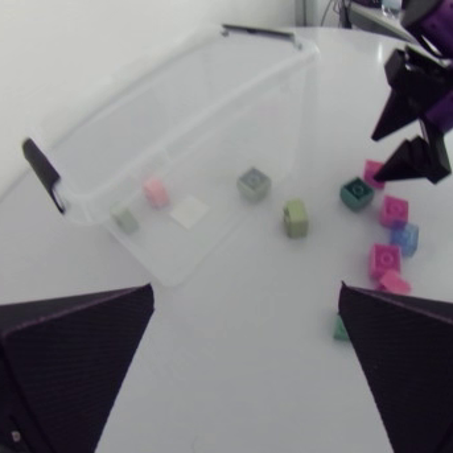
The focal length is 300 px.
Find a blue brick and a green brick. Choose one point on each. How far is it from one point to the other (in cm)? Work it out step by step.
Blue brick: at (406, 235), depth ≈ 30.0 cm
Green brick: at (293, 209), depth ≈ 32.6 cm
Difference across the image ≈ 13.0 cm
Depth difference = 32.6 - 30.0 = 2.6 cm
Distance = √(difference across the image² + depth difference²) = √(13.0² + 2.6²) = 13.3 cm
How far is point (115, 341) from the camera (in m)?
0.07
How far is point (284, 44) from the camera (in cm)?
29.3
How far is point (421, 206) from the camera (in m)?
0.34
